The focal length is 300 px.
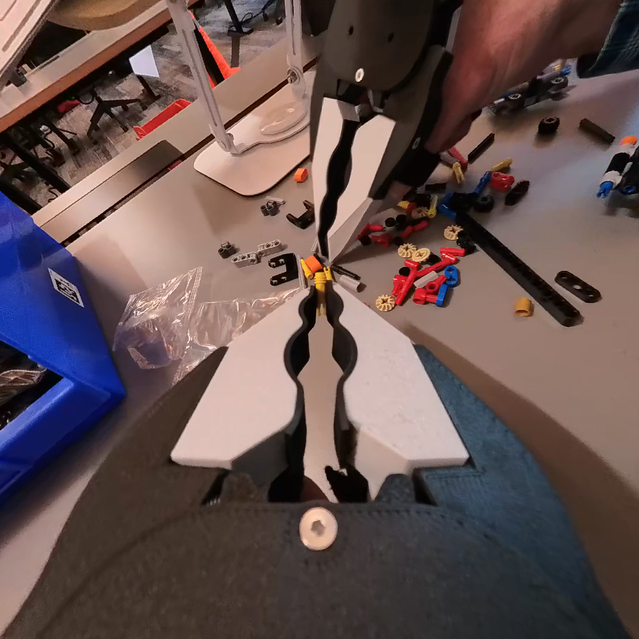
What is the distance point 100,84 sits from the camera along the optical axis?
368.3cm

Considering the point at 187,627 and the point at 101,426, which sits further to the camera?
the point at 101,426

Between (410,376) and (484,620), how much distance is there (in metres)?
0.05

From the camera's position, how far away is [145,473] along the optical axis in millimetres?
61

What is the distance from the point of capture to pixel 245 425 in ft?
0.23

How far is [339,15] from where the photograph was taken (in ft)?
0.55

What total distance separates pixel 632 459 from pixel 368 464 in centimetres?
13.9

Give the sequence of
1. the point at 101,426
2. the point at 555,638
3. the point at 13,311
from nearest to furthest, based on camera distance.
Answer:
the point at 555,638 → the point at 13,311 → the point at 101,426

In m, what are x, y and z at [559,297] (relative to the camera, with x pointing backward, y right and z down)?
(-0.165, 0.132, -0.012)

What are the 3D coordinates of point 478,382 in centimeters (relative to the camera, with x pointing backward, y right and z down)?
(-16.3, 8.6, 3.4)

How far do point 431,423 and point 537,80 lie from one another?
32.2 centimetres

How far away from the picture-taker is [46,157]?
3.28 m

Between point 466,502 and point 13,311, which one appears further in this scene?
point 13,311

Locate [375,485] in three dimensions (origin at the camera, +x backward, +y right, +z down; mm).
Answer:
(-74, 14, 40)

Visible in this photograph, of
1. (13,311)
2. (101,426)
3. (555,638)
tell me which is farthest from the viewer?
(101,426)

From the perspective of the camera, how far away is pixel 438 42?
14.3 cm

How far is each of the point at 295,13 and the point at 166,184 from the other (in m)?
0.25

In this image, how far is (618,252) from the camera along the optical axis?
0.17m

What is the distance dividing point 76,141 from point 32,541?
14.707ft

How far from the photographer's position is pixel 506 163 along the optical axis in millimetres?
228

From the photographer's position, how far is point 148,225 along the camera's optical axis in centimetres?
36.2

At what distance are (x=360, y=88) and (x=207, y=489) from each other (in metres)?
0.22

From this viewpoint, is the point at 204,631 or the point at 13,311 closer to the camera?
the point at 204,631
